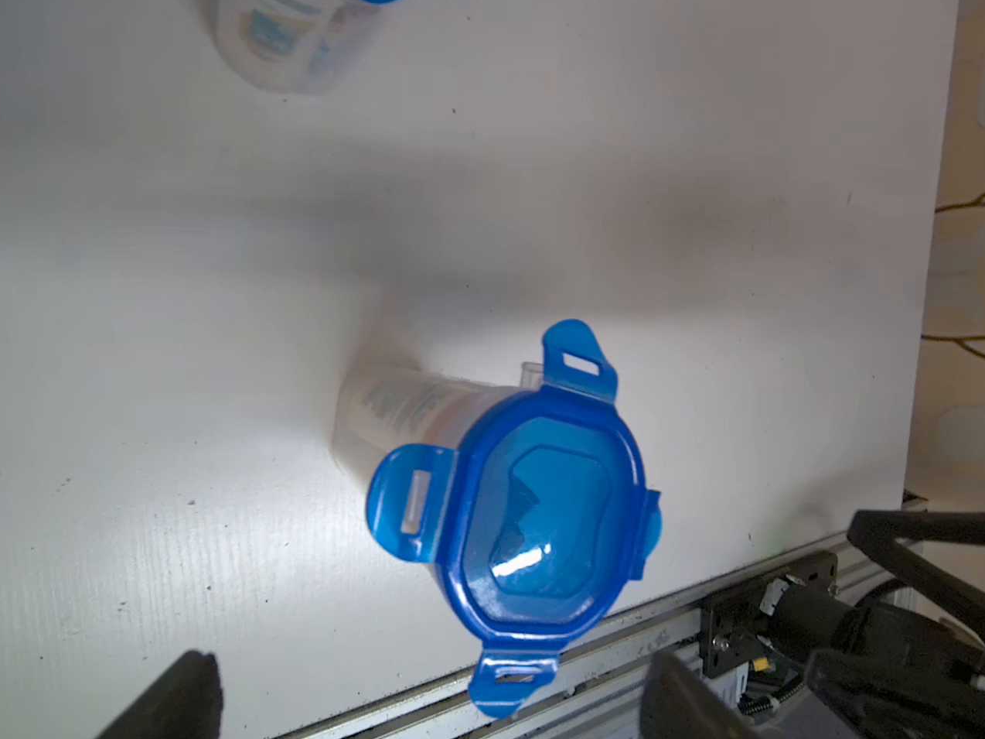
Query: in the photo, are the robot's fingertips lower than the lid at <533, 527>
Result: Yes.
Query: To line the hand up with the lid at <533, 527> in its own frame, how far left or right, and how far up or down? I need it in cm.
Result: You'd move 3.4 cm to the right and 2.9 cm down.
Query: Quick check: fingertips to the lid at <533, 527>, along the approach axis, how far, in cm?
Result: 7.2 cm in the pointing direction.
